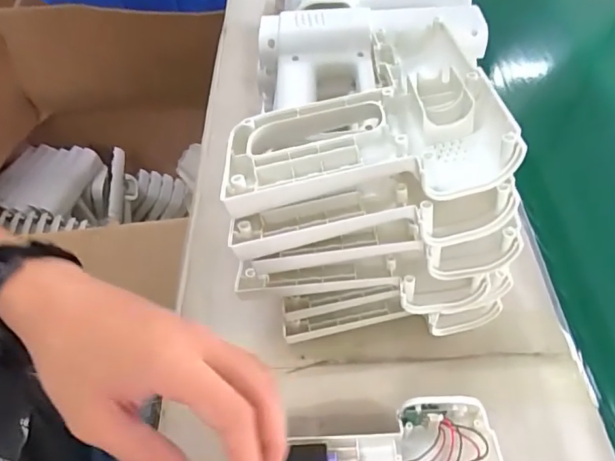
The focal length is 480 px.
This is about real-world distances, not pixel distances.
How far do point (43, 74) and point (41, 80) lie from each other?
0.020 m

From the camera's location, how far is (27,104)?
1164 mm

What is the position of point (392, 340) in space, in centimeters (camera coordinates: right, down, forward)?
(7.3, 9.3, 40.8)

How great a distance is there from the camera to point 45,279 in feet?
0.899

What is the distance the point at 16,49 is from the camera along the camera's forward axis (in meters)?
1.108

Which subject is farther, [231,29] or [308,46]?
[231,29]

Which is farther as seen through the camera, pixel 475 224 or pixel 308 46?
pixel 308 46

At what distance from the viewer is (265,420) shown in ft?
0.806

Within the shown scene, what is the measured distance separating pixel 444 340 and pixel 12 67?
115.8 cm

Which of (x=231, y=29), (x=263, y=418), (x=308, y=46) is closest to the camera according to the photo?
(x=263, y=418)

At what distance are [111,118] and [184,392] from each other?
1.140m

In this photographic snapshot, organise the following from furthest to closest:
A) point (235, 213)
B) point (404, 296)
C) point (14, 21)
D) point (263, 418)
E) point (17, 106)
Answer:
point (17, 106) > point (14, 21) > point (404, 296) > point (235, 213) > point (263, 418)

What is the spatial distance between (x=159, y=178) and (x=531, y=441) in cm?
118.4

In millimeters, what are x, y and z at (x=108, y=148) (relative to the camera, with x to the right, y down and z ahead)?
(-516, -214, 1293)

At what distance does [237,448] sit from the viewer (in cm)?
23.1

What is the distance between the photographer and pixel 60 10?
100.2 cm

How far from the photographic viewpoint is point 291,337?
0.396m

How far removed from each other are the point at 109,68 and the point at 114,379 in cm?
104.8

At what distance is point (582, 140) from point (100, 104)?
121.9 centimetres

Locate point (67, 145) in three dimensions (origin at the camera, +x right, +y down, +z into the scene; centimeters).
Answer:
(-61.4, -21.7, 128.0)

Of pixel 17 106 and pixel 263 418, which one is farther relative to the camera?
pixel 17 106

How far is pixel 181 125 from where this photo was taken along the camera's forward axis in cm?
123.1

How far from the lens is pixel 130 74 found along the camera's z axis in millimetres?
1128
